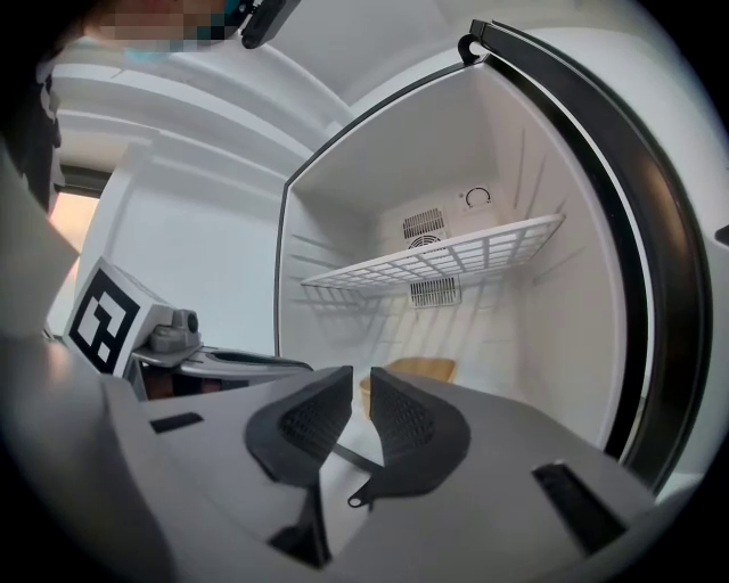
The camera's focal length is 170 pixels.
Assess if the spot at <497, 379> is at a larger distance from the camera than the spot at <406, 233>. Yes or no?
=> no
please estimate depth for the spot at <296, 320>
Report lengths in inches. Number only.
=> 11.2
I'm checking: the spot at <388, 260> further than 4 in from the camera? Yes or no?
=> yes
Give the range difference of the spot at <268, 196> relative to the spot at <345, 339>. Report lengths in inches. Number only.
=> 16.9
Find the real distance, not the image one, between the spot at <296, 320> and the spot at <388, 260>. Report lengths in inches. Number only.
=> 7.7
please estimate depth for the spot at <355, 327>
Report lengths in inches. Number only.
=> 15.4
